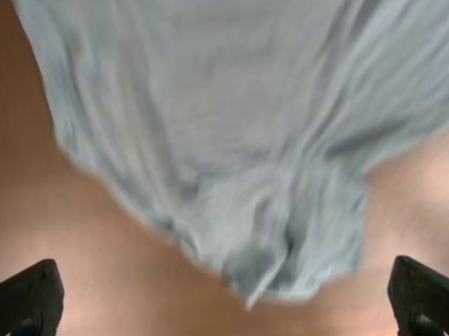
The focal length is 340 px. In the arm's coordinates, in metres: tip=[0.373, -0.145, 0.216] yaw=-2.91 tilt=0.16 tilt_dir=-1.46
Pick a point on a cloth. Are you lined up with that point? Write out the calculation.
Cloth: pixel (246, 80)
Where the gripper would land: (223, 120)
Error right in the image ≈ 0.021 m
Error up in the image ≈ 0.036 m
Image right, in the arm's axes = (cos(yaw), sin(yaw)) = (cos(-2.91), sin(-2.91)) = (-0.973, -0.230)
Image up, in the arm's axes = (-sin(yaw), cos(yaw)) = (0.230, -0.973)
Move = error right * image right + error up * image up = 0.021 * (-0.973, -0.230) + 0.036 * (0.230, -0.973) = (-0.012, -0.040) m
Target = tip + move = (0.373, -0.145) + (-0.012, -0.040) = (0.361, -0.185) m
Distance to move = sqrt((-0.012)^2 + (-0.040)^2) = 0.042 m
Lined up (within 0.02 m)? 0.042 >= 0.02, so no
